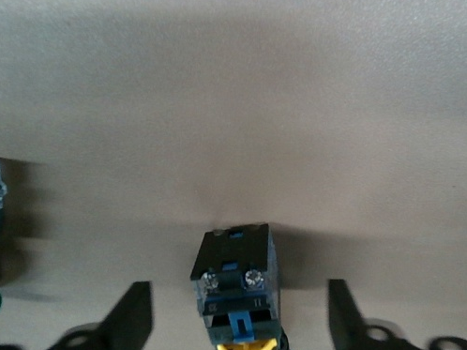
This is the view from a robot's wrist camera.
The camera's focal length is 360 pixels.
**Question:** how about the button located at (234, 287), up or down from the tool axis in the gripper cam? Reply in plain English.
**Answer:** Up, in the image.

